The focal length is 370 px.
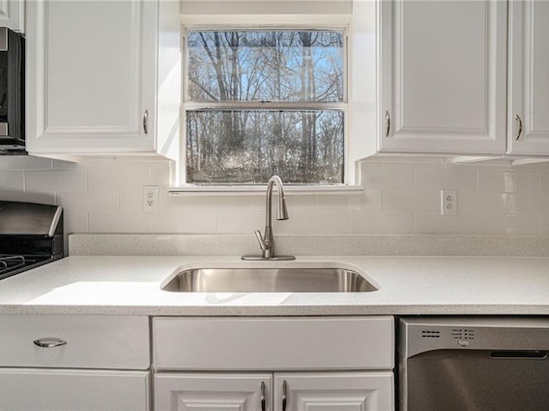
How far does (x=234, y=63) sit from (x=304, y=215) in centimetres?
82

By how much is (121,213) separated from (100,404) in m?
0.89

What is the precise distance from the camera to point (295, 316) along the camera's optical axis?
1014mm

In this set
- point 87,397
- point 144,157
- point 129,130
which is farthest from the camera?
point 144,157

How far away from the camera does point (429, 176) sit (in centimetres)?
173

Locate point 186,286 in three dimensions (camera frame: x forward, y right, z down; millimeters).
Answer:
(1539, -369, 336)

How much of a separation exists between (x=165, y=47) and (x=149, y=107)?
0.28 meters

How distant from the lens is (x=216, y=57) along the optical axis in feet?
5.94

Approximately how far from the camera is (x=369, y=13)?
1456 millimetres

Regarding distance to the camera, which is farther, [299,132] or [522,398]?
[299,132]

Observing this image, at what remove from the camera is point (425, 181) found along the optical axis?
174 centimetres

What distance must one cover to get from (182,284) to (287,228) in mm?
530

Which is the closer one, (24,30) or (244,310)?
(244,310)

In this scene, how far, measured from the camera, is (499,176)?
1749mm

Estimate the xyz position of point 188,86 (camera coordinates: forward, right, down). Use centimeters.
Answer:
(181, -42, -58)

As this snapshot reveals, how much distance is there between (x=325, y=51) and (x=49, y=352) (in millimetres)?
1666

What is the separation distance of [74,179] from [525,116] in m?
1.88

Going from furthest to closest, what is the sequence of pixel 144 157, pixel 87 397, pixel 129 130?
pixel 144 157, pixel 129 130, pixel 87 397

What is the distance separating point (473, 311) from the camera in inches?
40.0

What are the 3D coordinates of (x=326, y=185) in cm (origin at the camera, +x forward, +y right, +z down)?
(174, 24, -9)

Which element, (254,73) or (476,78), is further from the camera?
(254,73)

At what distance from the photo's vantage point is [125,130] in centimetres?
133

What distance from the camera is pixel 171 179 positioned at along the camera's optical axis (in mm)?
1707
